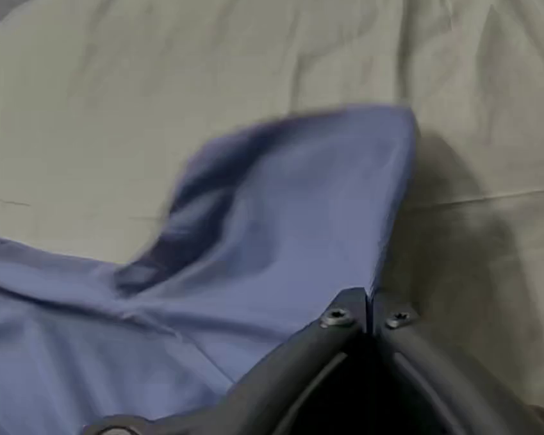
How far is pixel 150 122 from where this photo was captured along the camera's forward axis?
317 millimetres

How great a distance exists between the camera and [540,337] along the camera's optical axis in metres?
0.141

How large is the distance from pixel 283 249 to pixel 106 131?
244 millimetres

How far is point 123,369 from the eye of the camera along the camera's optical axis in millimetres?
199

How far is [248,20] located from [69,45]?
352mm

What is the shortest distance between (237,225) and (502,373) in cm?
15.7

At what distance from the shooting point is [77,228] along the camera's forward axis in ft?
0.936

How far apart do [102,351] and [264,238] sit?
0.128 meters

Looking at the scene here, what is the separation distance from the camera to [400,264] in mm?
187

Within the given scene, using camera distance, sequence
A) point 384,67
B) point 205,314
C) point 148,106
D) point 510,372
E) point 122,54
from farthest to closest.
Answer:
point 122,54, point 148,106, point 384,67, point 205,314, point 510,372

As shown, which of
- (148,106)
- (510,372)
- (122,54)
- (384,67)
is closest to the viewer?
(510,372)

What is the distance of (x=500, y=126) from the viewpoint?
0.196 meters

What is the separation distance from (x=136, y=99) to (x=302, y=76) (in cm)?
17.6

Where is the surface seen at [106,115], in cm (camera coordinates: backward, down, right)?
(-34.9, -9.4, -17.6)

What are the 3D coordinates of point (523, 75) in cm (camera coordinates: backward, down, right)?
(-20.5, -9.9, 18.1)

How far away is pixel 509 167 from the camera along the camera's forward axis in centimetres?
18.3

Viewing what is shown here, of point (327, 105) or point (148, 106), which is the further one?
point (148, 106)

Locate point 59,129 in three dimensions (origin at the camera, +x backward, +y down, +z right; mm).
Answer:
(-371, -83, -246)

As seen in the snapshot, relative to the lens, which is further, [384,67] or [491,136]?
[384,67]

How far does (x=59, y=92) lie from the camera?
0.422 m

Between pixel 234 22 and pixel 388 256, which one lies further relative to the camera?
pixel 234 22

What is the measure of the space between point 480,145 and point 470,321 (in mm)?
110

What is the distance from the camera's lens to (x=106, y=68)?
1.331 feet
